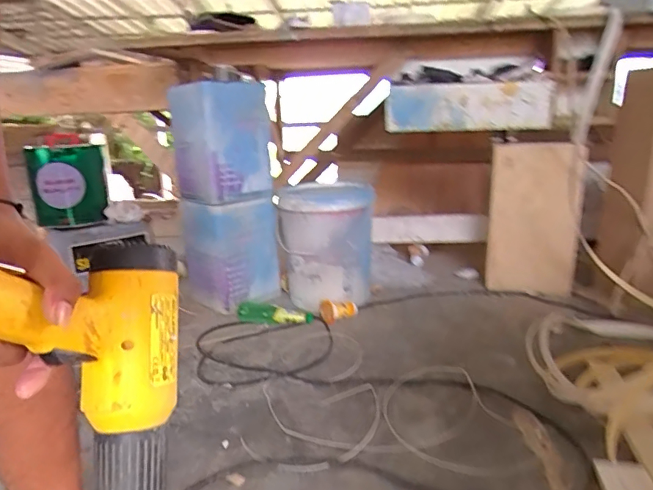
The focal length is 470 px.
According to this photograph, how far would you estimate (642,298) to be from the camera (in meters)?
1.388

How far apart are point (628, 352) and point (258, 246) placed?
103.7cm

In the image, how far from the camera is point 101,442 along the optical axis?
36.8 cm

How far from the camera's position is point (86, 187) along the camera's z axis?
123.4 cm

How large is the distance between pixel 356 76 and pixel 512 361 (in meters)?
1.551

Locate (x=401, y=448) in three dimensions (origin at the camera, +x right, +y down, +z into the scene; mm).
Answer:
(138, 377, 873)

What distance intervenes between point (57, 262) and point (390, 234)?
158.2cm

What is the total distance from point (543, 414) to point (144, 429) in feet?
2.835

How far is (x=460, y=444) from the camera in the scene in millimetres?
873

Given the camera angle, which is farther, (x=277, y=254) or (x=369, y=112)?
(x=369, y=112)

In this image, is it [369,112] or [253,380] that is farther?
[369,112]

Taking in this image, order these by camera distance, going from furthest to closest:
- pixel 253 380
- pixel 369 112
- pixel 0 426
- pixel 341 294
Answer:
1. pixel 369 112
2. pixel 341 294
3. pixel 253 380
4. pixel 0 426

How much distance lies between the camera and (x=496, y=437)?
88.8cm

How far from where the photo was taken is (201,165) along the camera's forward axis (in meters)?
1.463

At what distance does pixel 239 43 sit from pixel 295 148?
3.323ft

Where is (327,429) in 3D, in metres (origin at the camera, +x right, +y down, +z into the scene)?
(0.001, 0.360, 0.917)

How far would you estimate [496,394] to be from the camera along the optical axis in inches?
40.39

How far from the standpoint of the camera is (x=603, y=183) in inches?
65.22

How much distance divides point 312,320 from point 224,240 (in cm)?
37.4

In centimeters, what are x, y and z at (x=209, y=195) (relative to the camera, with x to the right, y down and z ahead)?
(-36.6, -15.4, 147.3)

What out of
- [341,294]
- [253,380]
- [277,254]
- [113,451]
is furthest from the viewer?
[277,254]

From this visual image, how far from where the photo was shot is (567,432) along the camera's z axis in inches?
36.11

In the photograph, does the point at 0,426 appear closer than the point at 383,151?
Yes
